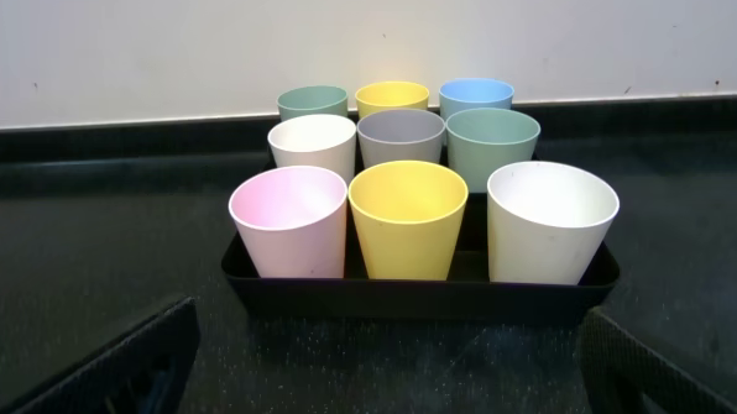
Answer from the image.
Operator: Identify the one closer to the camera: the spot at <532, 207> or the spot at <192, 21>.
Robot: The spot at <532, 207>
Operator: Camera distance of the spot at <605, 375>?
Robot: 87 mm
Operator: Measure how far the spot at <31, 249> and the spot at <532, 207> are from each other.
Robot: 445 mm
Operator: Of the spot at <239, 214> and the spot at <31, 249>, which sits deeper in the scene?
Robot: The spot at <31, 249>
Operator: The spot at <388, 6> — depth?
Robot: 422 mm
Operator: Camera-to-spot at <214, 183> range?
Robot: 461 mm
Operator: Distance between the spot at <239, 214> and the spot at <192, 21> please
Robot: 295 mm
